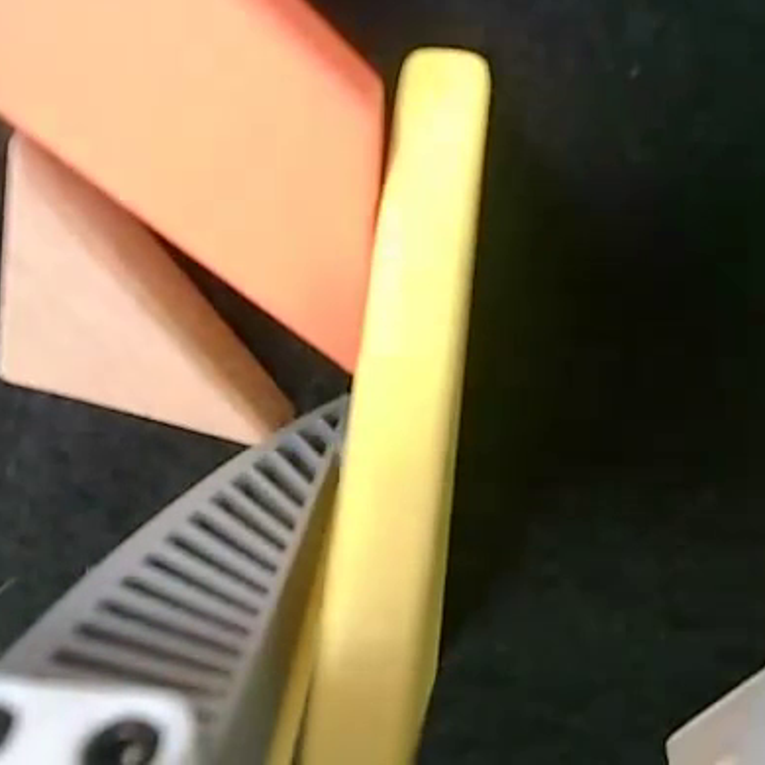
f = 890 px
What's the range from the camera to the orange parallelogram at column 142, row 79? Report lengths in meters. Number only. 0.079
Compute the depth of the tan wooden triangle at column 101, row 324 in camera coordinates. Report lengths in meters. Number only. 0.102
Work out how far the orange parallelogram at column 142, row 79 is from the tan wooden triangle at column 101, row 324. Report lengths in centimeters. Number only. 3.5
